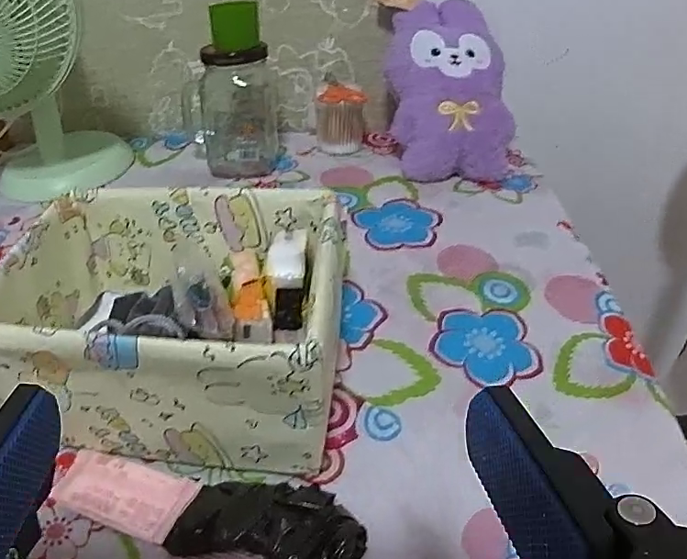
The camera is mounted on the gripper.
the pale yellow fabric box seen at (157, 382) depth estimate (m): 0.26
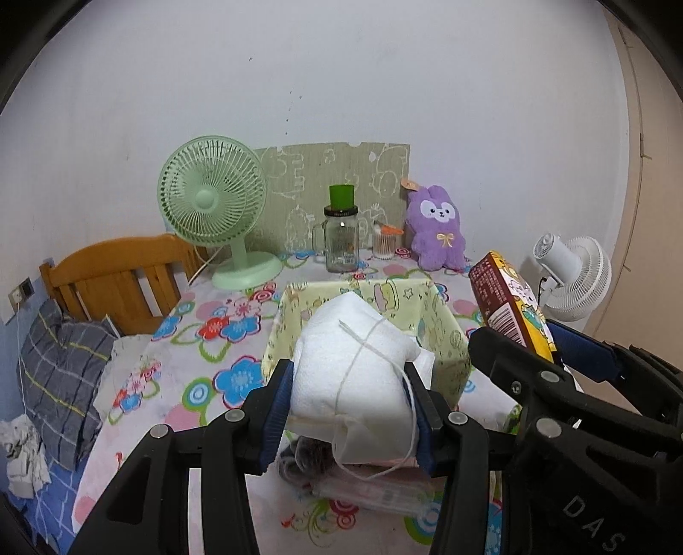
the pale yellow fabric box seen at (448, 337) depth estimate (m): 0.27
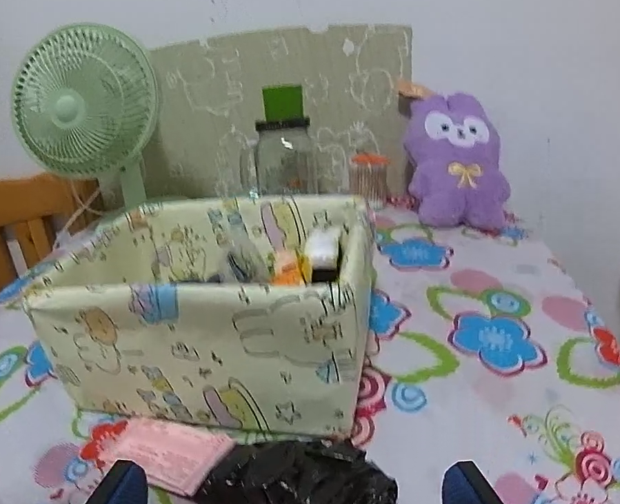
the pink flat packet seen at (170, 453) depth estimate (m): 0.19
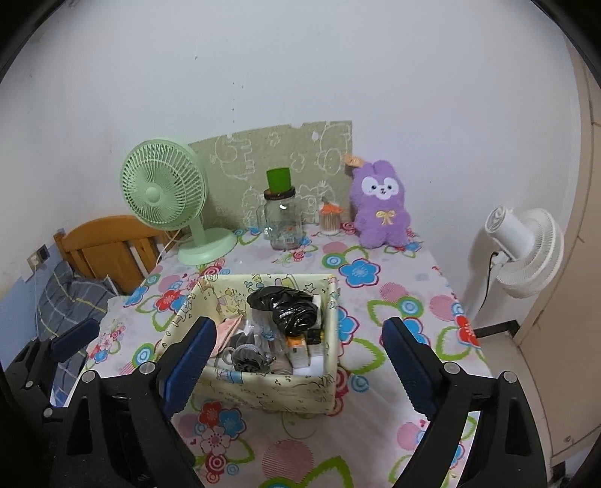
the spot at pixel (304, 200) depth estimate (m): 0.63
